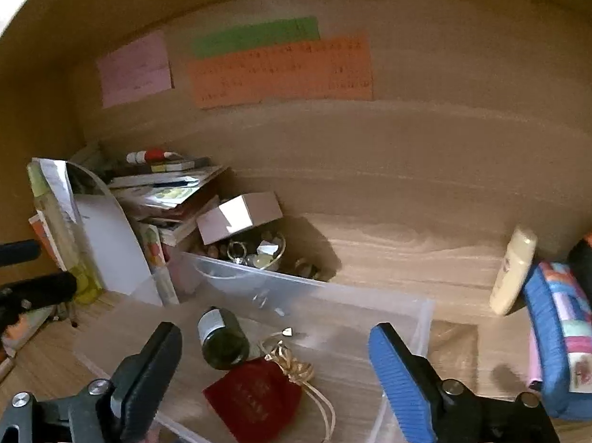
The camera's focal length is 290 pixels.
how wide is the box near column 245, row 212, more than 0.067 m?

Nope.

What's the depth of the box near column 245, row 212 in this frame? A rough figure will do.

Approx. 0.29 m.

how long is the thing, the box near column 245, row 212
A rough figure will do.

Approx. 0.10 m.

